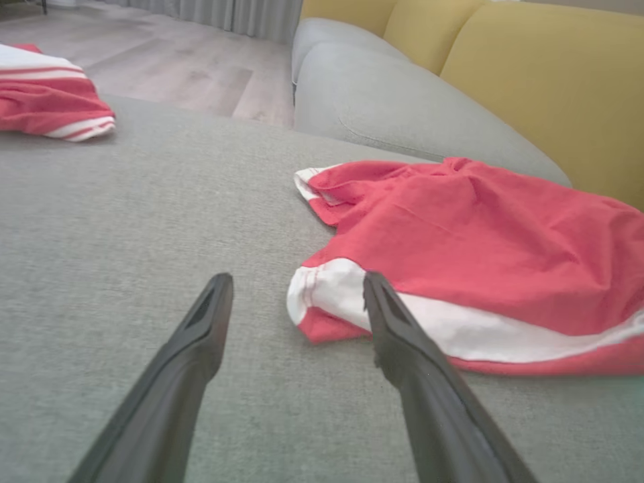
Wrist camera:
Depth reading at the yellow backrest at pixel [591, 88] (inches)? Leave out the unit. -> 31.2
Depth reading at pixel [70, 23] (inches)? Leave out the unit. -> 80.4
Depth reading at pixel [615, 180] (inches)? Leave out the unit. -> 27.5
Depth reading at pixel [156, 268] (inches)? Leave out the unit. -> 7.0
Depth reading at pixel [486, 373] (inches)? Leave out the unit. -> 7.3
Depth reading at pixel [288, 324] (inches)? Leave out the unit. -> 6.8
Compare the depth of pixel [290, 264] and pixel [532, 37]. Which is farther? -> pixel [532, 37]
